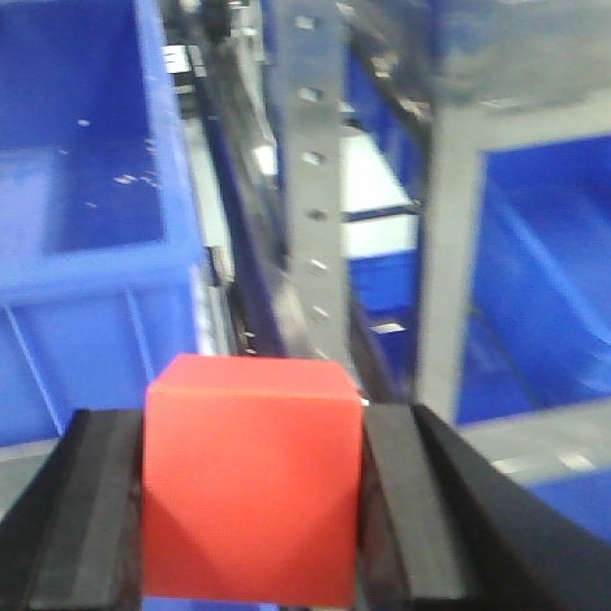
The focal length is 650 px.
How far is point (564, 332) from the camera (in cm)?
73.5
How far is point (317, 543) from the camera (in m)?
0.10
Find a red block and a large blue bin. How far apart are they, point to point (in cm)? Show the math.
Red block: at (253, 440), depth ≈ 9.8 cm
Large blue bin: at (16, 239), depth ≈ 65.9 cm
Difference in the image plane ≈ 24.6 cm
Depth difference = 65.9 - 9.8 = 56.1 cm
Straight-line distance = √(difference in the image plane² + depth difference²) = √(24.6² + 56.1²) = 61.3 cm
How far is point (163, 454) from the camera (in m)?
0.10
